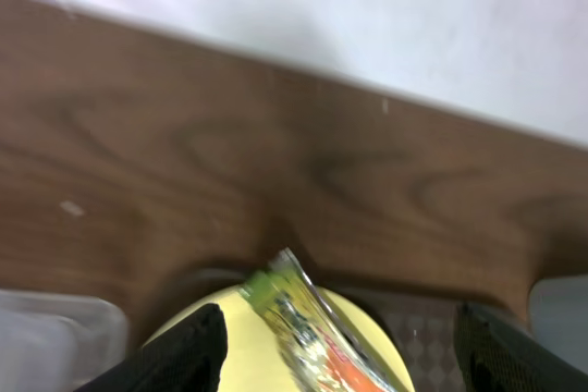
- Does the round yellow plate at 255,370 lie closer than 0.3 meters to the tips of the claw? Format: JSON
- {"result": true}
